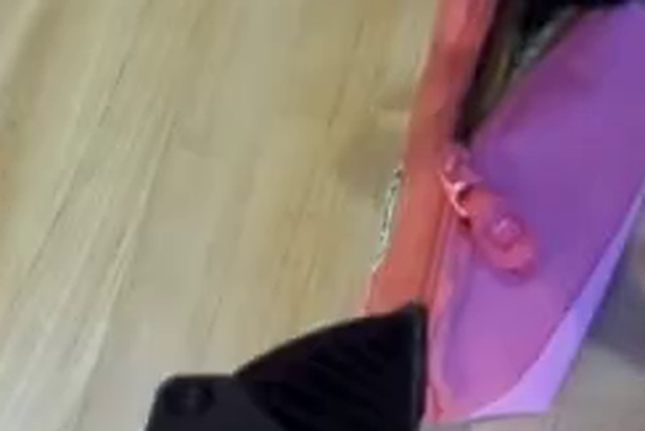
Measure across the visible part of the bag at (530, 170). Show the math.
Physical size ≈ 13.6 cm
Opposite edges: (465, 420), (569, 26)
Size in the image = √((569 − 465)² + (420 − 26)²) = 407 px
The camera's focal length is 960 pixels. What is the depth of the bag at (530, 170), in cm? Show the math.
Distance = focal length × physical size / size in the image = 960 × 13.6 / 407 = 32.1 cm
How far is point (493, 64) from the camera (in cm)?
30.5
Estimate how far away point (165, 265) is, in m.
0.40
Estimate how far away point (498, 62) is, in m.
0.31
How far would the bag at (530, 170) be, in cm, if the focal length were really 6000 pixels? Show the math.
Distance = focal length × physical size / size in the image = 6000 × 13.6 / 407 = 200.5 cm
